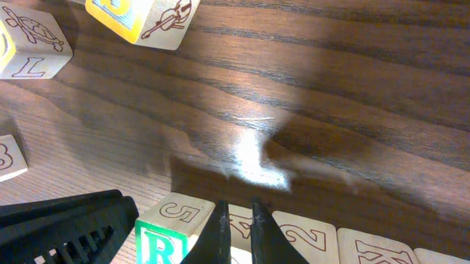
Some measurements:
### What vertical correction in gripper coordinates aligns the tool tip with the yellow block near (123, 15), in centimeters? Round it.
7 centimeters up.

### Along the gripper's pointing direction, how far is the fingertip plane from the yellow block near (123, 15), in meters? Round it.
~0.03 meters.

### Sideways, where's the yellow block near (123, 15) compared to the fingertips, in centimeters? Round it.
4 centimeters to the left.

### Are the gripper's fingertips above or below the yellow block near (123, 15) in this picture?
Below.

